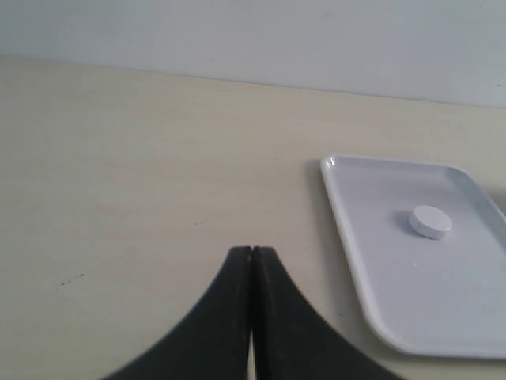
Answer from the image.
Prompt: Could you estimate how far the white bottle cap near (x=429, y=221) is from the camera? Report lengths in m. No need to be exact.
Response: Looks like 0.38 m.

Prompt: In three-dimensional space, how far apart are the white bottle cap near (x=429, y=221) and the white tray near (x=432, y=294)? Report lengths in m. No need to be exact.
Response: About 0.08 m.

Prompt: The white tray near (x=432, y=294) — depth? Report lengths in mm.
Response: The camera is 322 mm from the white tray near (x=432, y=294).

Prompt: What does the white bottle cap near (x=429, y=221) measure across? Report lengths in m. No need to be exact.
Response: About 0.04 m across.

